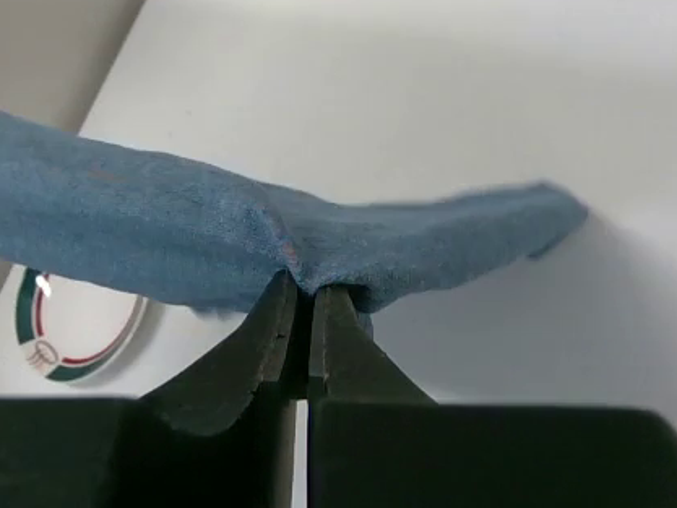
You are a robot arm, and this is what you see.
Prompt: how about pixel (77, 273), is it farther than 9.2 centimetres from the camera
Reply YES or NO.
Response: YES

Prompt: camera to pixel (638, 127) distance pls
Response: 49.8 centimetres

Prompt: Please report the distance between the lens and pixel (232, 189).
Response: 15.8 centimetres

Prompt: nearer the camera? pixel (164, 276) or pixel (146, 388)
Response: pixel (164, 276)

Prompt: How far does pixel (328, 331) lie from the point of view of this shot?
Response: 10.5 centimetres

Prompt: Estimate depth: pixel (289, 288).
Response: 13.1 centimetres

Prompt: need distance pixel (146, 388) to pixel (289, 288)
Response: 56.3 centimetres

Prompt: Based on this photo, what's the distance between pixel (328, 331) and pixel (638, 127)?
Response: 47.4 centimetres

